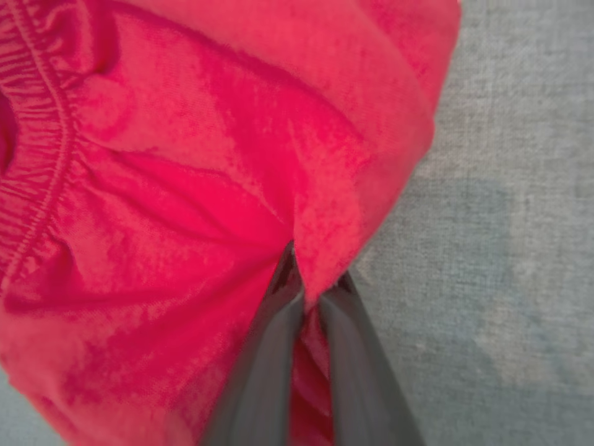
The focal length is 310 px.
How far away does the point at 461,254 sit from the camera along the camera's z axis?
0.088 m

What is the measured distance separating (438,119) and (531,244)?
0.044m

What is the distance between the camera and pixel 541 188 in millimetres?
82

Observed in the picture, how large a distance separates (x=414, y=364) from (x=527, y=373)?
0.031m

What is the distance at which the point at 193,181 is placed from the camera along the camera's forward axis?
0.348 ft

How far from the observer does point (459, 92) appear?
8.7 cm

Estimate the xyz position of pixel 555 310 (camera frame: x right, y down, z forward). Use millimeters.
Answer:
(72, 24, 82)

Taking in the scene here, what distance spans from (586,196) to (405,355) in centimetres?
6.7

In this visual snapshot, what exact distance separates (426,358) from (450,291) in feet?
0.073

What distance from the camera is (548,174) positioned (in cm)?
8.1

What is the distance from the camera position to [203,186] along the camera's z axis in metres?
0.106

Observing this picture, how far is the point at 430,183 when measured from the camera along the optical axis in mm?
90

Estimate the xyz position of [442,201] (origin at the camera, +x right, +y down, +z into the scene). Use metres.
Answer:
(0.042, -0.006, 0.089)

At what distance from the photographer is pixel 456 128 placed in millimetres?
87

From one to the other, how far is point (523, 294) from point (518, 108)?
0.052 metres

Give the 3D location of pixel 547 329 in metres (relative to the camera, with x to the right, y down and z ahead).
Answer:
(0.070, 0.030, 0.083)

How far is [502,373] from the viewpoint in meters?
0.087

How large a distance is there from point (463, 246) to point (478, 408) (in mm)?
49
